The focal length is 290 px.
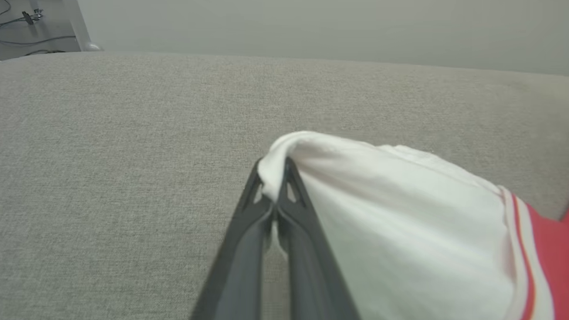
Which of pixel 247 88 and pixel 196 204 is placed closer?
pixel 196 204

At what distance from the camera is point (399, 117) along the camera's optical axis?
28.7 centimetres

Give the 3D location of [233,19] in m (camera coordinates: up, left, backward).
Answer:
(0.275, 0.098, -0.535)

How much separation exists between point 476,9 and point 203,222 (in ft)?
2.123

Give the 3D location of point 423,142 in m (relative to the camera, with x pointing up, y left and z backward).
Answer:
(0.016, -0.124, -0.265)

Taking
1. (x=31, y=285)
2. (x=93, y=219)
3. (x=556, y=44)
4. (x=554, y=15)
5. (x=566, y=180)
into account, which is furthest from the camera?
(x=556, y=44)

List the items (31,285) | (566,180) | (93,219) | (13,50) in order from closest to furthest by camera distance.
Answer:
(31,285) → (93,219) → (566,180) → (13,50)

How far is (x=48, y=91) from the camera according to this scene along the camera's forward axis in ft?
0.867

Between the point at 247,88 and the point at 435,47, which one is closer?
the point at 247,88

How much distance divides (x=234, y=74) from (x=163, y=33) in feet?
1.110

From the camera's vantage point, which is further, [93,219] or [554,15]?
[554,15]

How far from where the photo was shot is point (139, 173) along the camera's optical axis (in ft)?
0.669

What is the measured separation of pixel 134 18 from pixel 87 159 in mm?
446

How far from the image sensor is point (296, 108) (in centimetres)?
27.8

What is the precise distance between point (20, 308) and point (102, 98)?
0.613ft

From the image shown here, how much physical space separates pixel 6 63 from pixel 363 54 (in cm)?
59.9

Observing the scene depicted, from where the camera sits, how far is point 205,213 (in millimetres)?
189

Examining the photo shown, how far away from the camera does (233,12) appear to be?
0.527 metres

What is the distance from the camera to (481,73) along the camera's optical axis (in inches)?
16.16

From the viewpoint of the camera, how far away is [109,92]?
26.7cm

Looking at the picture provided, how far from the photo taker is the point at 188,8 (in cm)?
51.6

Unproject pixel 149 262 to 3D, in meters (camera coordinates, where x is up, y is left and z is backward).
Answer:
(-0.060, 0.079, -0.165)

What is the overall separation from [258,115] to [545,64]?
740 mm
